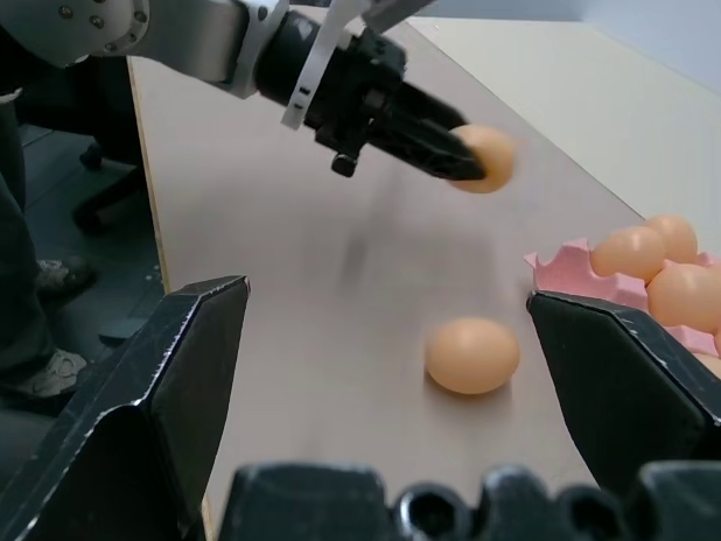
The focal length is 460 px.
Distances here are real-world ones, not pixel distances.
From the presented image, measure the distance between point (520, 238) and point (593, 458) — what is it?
0.928 feet

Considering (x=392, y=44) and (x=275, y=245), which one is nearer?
(x=392, y=44)

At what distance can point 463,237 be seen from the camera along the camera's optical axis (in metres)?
0.338

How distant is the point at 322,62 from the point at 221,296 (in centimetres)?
18.5

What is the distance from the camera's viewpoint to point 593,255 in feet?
0.985

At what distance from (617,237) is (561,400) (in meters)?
0.246

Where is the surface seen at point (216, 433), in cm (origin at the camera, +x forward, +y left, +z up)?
(7.9, 2.5, -2.8)

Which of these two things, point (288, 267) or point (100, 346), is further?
point (100, 346)

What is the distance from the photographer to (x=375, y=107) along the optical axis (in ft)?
0.807

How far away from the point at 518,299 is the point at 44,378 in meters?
0.978

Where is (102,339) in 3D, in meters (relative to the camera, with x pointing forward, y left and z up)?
(1.033, 0.586, -0.157)

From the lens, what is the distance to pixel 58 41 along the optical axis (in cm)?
21.1

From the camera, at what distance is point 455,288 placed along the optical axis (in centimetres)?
30.0

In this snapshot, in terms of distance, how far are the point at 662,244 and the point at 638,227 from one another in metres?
0.017

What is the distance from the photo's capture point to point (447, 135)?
263 mm

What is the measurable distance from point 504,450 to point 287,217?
20.1cm

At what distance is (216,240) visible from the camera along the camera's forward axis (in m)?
0.295

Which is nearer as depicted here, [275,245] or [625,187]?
[275,245]

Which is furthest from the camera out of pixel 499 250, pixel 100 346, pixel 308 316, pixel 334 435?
pixel 100 346

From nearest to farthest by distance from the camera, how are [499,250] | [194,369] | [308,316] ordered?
[194,369] → [308,316] → [499,250]

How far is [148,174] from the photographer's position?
0.335 metres

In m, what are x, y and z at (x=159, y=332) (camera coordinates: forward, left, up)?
(0.066, 0.029, -0.009)

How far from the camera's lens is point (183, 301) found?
74 millimetres
